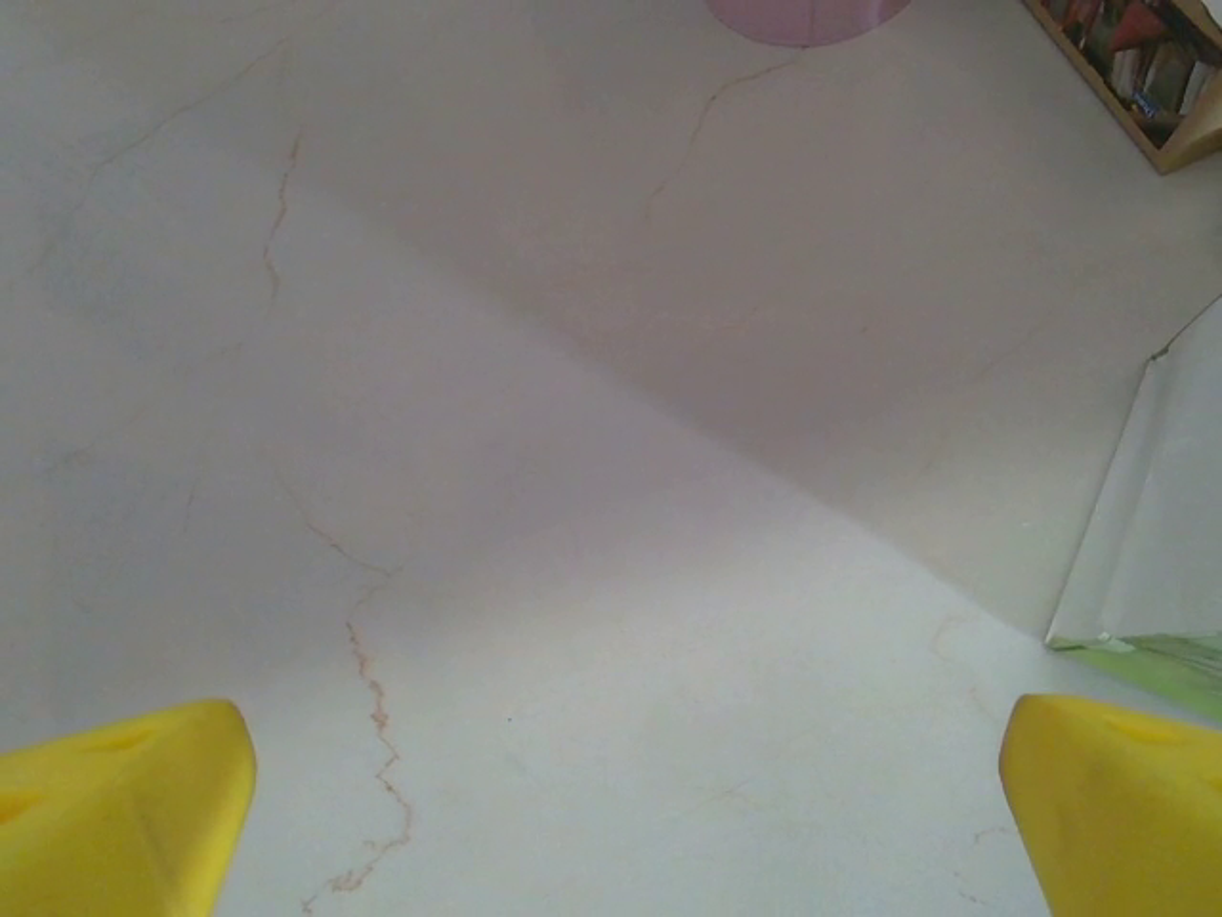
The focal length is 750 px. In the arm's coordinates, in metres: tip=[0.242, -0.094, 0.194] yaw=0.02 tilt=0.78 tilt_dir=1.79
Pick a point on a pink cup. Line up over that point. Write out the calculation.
Pink cup: pixel (791, 29)
Spot straight below the gripper: (725, 714)
Error right in the picture: about 0.047 m
Error up in the picture: about 0.277 m
Picture right, in the arm's axes = (cos(yaw), sin(yaw)) = (cos(0.02), sin(0.02)) = (1.000, 0.020)
Picture up, in the arm's axes = (-sin(yaw), cos(yaw)) = (-0.020, 1.000)
Move = error right * picture right + error up * picture up = 0.047 * (1.000, 0.020) + 0.277 * (-0.020, 1.000) = (0.041, 0.278) m
Goal = tip + move = (0.242, -0.094) + (0.041, 0.278) = (0.283, 0.184) m
Length of the move = sqrt(0.041^2 + 0.278^2) = 0.281 m
Lined up to begin with (within 0.02 m)? 0.281 >= 0.02, so no
